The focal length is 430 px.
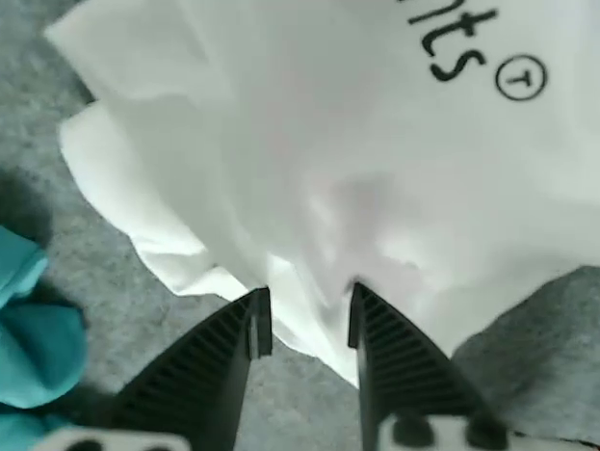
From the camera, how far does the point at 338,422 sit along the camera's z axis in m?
0.203

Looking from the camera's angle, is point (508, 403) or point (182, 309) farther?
point (508, 403)

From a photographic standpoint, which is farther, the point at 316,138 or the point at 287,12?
the point at 316,138

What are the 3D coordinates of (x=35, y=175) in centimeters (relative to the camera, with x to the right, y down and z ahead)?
(-8.1, -1.5, 13.3)

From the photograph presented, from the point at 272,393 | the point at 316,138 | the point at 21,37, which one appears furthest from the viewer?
the point at 272,393

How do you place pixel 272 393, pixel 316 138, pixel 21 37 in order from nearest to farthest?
1. pixel 21 37
2. pixel 316 138
3. pixel 272 393

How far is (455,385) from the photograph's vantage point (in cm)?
9.9

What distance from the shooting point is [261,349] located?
136 mm

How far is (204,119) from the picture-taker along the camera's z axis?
0.140 metres

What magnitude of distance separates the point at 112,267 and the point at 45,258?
0.023 meters

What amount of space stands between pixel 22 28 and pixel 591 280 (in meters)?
0.214

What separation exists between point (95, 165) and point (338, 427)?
157 millimetres

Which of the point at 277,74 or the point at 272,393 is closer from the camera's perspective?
the point at 277,74

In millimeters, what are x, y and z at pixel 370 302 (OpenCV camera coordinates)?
(22, 24, 136)

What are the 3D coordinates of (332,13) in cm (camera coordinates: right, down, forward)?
(0.9, -5.8, 11.9)

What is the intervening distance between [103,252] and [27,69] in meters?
0.060

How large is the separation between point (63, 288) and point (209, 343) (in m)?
0.071

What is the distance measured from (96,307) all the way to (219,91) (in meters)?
0.091

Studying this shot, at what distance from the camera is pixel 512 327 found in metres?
0.185

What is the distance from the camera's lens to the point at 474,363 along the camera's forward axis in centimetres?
19.3

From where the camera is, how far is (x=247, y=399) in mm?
190

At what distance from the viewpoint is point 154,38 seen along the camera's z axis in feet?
0.390

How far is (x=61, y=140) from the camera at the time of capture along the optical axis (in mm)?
121
